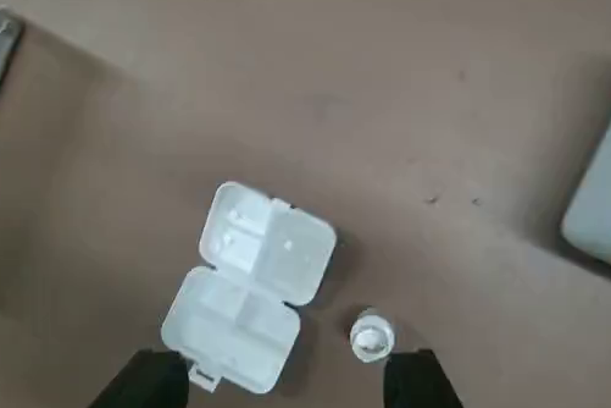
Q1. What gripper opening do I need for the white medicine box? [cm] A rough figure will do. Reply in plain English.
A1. Around 10 cm, I'd say.

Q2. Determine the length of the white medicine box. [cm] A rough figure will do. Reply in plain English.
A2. 16 cm, roughly.

